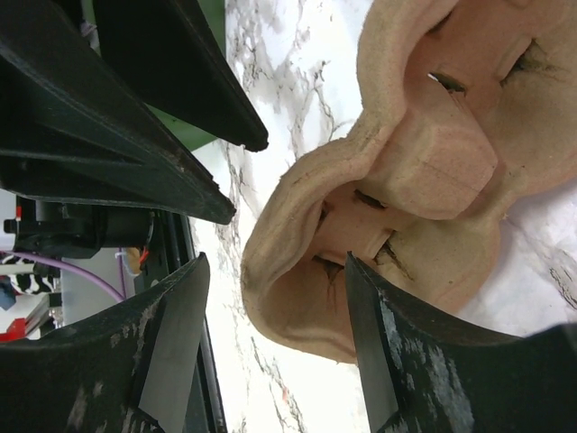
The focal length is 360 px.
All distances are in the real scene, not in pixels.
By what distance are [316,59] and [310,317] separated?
0.195 metres

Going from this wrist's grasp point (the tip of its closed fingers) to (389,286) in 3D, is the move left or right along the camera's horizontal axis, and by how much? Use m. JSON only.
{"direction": "right", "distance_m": 0.036}

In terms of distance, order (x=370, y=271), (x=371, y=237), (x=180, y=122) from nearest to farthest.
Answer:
1. (x=370, y=271)
2. (x=371, y=237)
3. (x=180, y=122)

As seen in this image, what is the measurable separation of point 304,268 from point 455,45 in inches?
5.05

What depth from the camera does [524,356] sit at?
4.2 cm

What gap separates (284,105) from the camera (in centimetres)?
29.2

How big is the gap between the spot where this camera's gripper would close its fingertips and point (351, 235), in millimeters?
61

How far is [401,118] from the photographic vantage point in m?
0.122

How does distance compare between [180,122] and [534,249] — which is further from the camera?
[180,122]

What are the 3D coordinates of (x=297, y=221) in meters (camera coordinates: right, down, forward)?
(0.002, 0.001, 0.139)

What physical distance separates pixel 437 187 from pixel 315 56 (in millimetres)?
177

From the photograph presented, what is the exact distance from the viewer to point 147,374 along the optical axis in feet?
0.280

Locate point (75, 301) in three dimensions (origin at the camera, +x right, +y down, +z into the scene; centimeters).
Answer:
(-41.8, 16.1, 67.9)

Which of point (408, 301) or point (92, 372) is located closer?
point (92, 372)

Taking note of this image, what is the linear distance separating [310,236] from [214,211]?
41mm

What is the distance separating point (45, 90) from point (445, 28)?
150 mm

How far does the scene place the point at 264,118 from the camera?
1.014ft

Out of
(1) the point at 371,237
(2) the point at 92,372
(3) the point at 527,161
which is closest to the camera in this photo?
(2) the point at 92,372

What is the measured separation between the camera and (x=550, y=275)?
161mm

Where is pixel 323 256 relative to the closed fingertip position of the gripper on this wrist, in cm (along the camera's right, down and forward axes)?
(2.4, 0.2, 5.0)

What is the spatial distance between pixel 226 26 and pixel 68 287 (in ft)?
2.072

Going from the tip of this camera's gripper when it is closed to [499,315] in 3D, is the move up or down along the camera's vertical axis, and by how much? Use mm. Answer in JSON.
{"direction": "down", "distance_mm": 29}

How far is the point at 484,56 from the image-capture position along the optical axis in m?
0.156

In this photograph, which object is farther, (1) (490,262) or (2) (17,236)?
(2) (17,236)

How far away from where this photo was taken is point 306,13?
279 millimetres

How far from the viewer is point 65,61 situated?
0.279 feet

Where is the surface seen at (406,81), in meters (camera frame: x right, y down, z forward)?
(0.045, -0.053, 0.137)
